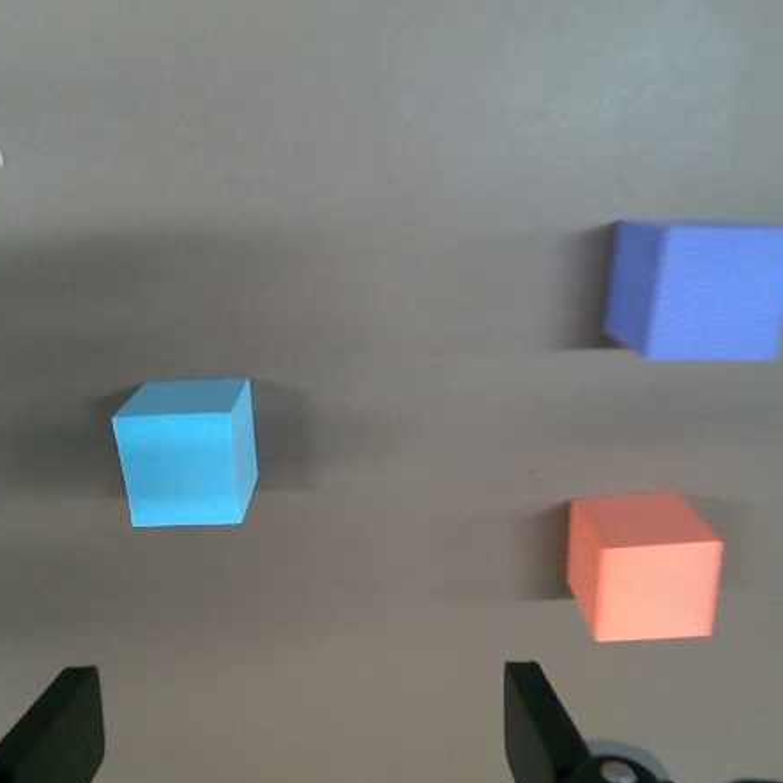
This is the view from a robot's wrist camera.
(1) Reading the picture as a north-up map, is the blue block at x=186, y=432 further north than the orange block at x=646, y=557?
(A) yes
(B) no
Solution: (A)
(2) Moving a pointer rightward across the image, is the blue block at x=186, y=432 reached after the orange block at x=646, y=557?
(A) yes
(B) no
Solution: (B)
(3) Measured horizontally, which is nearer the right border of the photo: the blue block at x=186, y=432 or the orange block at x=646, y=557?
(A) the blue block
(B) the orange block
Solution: (B)
